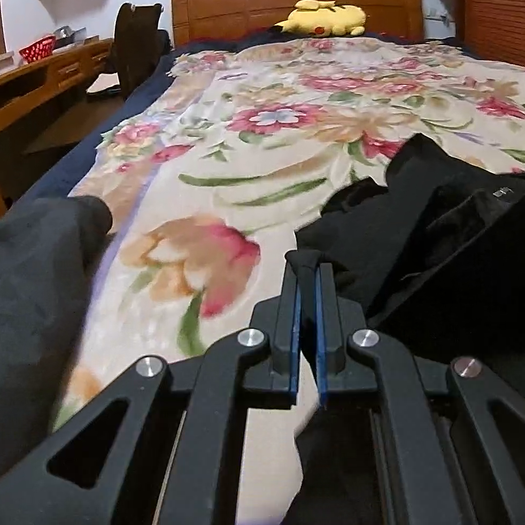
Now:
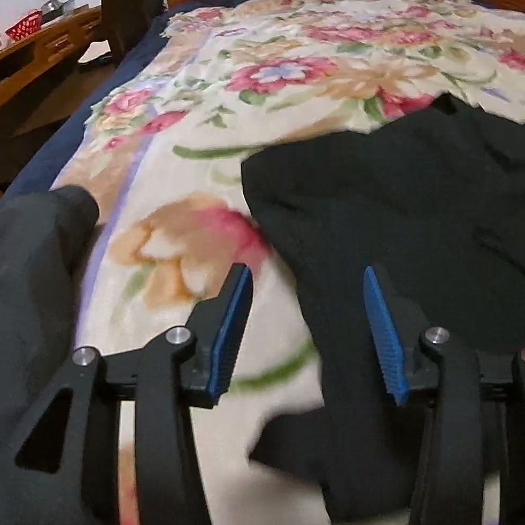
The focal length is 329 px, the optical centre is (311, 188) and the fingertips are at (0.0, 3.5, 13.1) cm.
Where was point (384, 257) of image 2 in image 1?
[359, 271]
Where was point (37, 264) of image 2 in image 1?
[61, 251]
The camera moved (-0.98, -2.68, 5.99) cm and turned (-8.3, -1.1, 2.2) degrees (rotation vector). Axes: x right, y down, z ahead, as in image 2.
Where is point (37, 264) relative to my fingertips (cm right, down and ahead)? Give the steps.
Match in image 1: (61, 251)
Lens distortion: large, but it has little effect on this depth
Corrected for the turn = (61, 251) rotated by (8.3, 1.1, -2.2) degrees = (77, 211)
Parallax in y = 211 - 264 = -53 px
Pixels from centre = 211 - 188 = 23 px
Depth = (focal length × move down - pixels from centre × move ahead) / parallax = (329 × (-2.68) - 23 × 5.99) / (-53) = (-881.72 - 137.77) / (-53) = -1019.49 / (-53) = 19.2 cm
Right of the camera ≈ -22.1 cm
Down from the camera ≈ 6.2 cm
Offset = (right, down, depth) - fingertips = (-22.1, 6.2, 19.2) - (0.0, 3.5, 13.1) = (-22.1, 2.7, 6.1) cm
If I closed now, would that point be between the fingertips? no
